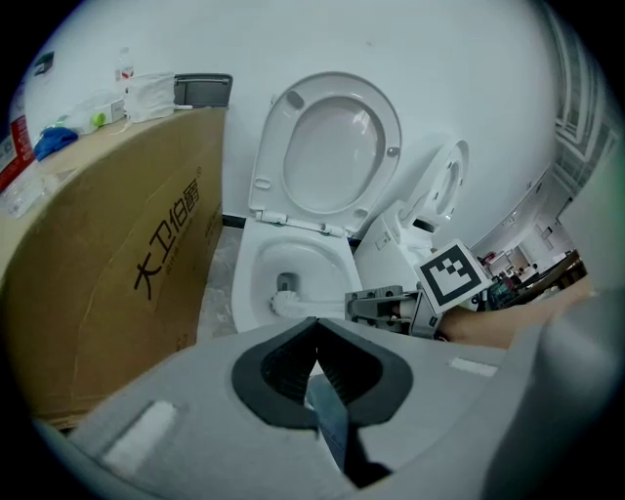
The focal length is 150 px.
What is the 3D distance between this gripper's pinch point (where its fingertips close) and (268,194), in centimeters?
33.5

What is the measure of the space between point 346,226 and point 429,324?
390mm

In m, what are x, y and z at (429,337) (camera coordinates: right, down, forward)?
(0.126, 0.097, 0.122)

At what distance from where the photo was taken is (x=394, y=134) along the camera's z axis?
0.281 m

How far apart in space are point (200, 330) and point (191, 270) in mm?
263

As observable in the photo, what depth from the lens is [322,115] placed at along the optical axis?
251 mm

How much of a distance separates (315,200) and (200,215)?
0.405 meters

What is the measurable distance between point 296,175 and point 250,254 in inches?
8.96

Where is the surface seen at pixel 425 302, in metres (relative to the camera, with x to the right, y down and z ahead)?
(0.121, 0.059, 0.133)

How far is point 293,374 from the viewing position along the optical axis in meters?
0.071

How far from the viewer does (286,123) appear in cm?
24.3

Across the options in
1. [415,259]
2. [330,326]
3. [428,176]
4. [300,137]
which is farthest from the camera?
[415,259]

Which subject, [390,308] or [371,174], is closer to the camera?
[390,308]

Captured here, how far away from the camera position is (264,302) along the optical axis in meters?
0.434

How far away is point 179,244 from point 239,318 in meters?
0.272

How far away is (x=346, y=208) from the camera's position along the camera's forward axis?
1.357ft

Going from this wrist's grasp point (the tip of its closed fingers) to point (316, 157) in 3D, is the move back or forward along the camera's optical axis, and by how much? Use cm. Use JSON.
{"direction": "forward", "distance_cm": 21.0}

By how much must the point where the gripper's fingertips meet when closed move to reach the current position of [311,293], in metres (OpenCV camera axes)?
(-0.019, 0.112, 0.417)

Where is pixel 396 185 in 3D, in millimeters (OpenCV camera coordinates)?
(467, -358, 730)

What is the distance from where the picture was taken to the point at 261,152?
0.905 feet

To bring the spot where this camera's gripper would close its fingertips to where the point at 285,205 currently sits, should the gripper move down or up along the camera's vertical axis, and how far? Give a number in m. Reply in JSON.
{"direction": "up", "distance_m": 0.172}

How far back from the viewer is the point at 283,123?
242 mm

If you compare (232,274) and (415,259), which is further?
(415,259)

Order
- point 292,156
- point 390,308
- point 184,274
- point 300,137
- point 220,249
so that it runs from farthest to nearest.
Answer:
point 220,249 > point 184,274 > point 292,156 > point 300,137 > point 390,308

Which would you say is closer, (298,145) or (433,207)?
(298,145)

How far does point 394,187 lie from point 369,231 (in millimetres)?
300

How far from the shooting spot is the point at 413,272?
59.2cm
